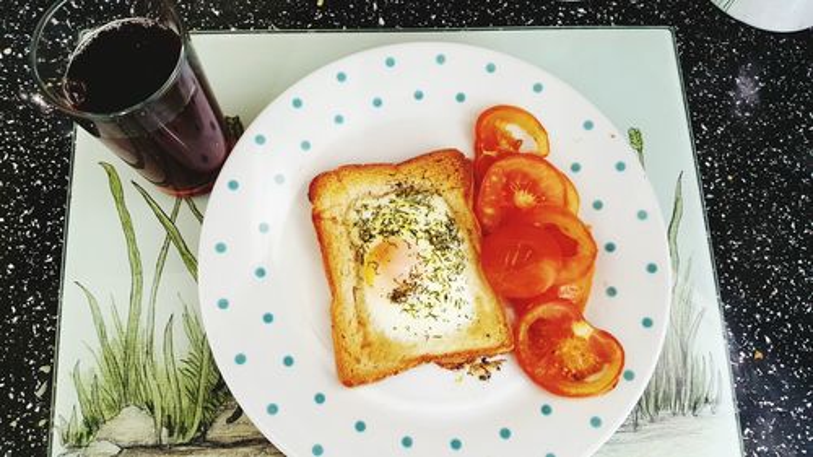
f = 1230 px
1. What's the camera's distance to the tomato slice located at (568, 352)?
64.7 cm
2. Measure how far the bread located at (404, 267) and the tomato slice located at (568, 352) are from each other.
9.8 cm
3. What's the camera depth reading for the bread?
66.1 cm
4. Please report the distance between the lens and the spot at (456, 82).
70.1 cm
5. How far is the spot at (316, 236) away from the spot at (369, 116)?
7.7 cm
